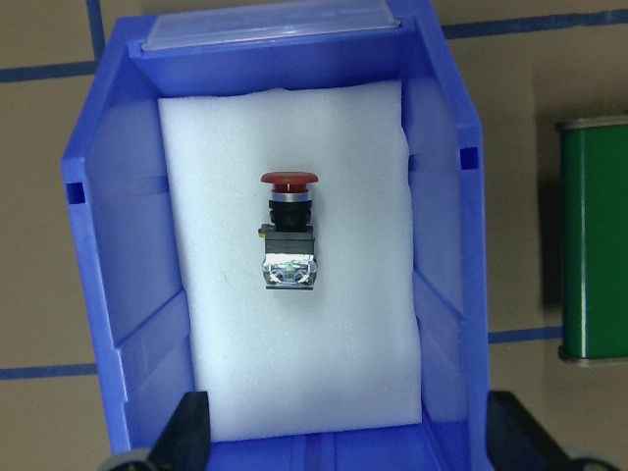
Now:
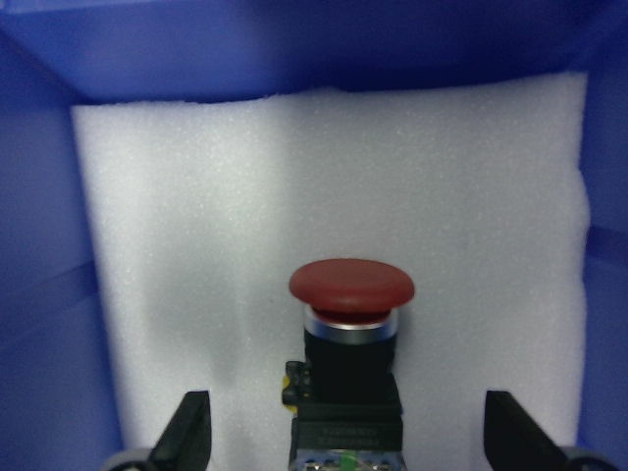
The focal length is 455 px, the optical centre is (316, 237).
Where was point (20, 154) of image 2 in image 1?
[142, 119]
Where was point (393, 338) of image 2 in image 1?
[309, 202]
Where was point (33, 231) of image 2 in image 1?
[147, 153]
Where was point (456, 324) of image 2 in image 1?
[347, 205]
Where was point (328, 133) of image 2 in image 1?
[280, 111]
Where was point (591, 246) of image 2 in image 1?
[408, 164]
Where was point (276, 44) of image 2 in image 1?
[253, 70]
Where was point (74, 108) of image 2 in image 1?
[159, 99]
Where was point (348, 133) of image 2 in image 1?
[290, 110]
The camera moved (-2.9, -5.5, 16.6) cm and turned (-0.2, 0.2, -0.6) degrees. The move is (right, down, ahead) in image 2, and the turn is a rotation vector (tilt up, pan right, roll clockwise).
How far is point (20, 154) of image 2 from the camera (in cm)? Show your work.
In image 1: (142, 119)
Lens distortion: small
Without the rotation = (142, 119) rotated by (0.2, -0.2, 0.6) degrees = (141, 115)
Parallax in x = 141 - 20 = 121 px
Pixels from centre = 141 - 316 = -175 px
Depth = (focal length * move right - pixels from centre * move ahead) / parallax = (455 * (-2.9) - (-175) * 16.6) / 121 = (-1319.5 - (-2905)) / 121 = 1585.5 / 121 = 13.1 cm
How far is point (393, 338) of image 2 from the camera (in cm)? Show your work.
In image 1: (309, 202)
Lens distortion: small
Without the rotation = (309, 202) rotated by (0.2, -0.2, 0.6) degrees = (308, 200)
Parallax in y = 200 - 338 = -138 px
Pixels from centre = 200 - 237 = -37 px
Depth = (focal length * move down - pixels from centre * move ahead) / parallax = (455 * (-5.5) - (-37) * 16.6) / (-138) = (-2502.5 - (-614.2)) / (-138) = -1888.3 / (-138) = 13.7 cm
